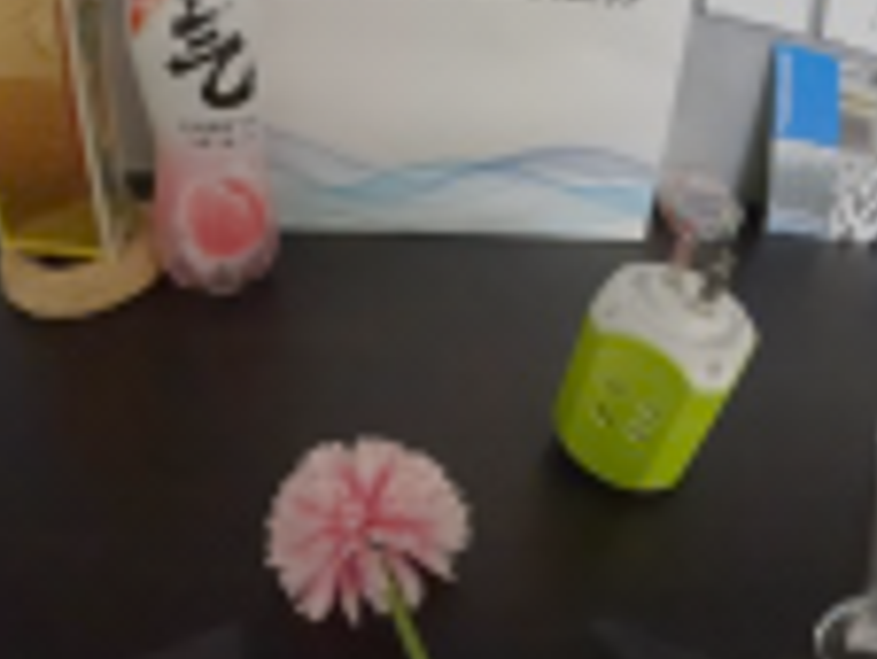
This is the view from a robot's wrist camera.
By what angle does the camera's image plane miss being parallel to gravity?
36 degrees.
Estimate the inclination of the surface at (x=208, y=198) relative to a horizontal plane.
88 degrees.
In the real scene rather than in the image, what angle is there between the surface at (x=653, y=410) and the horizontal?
88 degrees.
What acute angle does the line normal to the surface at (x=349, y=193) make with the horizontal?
4 degrees.
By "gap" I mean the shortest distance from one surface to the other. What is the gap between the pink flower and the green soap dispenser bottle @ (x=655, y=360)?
0.055 m.
